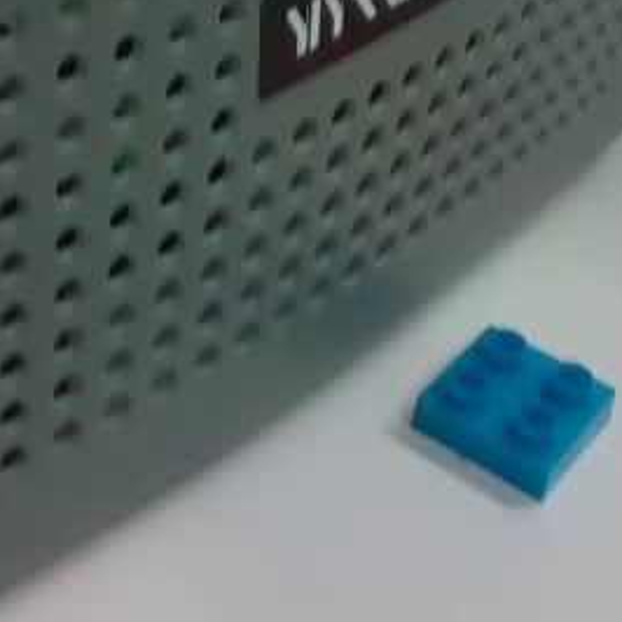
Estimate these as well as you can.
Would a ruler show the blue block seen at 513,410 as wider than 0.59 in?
Yes
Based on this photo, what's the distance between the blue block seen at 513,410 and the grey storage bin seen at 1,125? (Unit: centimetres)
14.9
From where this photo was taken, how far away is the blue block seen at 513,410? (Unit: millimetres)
298
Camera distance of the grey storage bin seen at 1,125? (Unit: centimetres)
19.6
